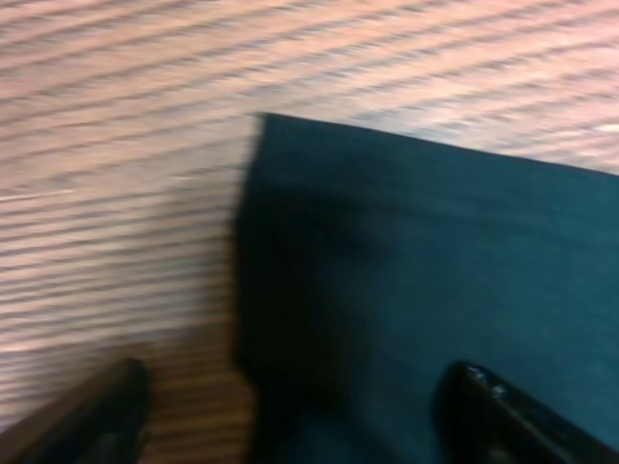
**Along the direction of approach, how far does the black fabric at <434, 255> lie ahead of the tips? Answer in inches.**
0.8 inches

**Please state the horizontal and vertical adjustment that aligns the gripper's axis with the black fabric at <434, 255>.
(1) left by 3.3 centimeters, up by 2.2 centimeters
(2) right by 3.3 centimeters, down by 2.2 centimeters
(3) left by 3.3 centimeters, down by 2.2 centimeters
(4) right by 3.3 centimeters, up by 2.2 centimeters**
4

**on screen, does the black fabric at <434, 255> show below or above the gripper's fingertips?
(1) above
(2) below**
1

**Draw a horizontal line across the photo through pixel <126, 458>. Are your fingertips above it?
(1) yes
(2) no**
1

